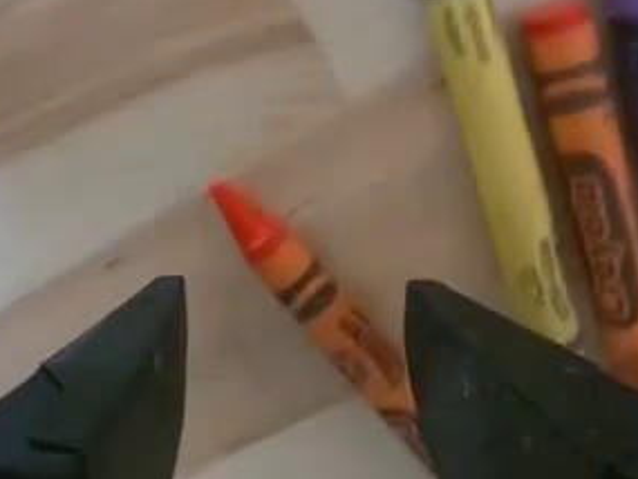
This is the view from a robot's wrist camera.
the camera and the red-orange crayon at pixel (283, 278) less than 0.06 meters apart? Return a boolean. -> false
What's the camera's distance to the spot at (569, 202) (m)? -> 0.109
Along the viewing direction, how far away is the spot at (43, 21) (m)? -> 0.097
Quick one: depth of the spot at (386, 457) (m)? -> 0.129
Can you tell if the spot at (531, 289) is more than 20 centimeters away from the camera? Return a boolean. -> false
